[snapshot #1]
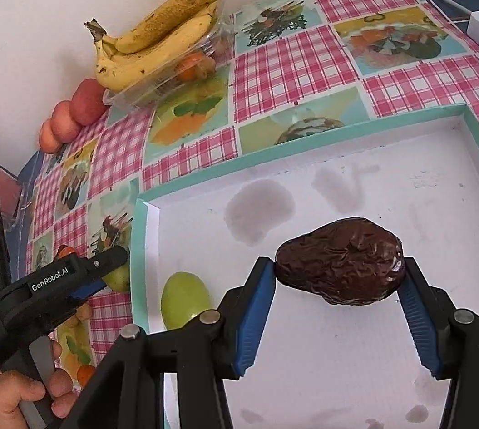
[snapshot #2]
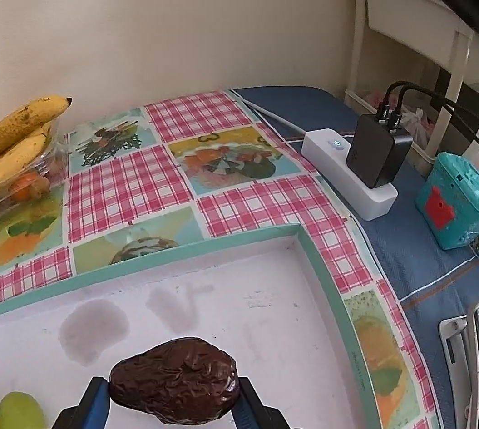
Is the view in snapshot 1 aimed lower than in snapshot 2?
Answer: Yes
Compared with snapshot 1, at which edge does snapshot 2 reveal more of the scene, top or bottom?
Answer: Top
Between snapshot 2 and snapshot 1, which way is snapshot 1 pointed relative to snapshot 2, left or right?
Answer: Left
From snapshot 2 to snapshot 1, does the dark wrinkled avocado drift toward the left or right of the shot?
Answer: Right
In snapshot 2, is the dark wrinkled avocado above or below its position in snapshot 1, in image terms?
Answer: Below
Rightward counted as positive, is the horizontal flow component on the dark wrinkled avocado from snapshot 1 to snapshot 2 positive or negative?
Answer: Negative
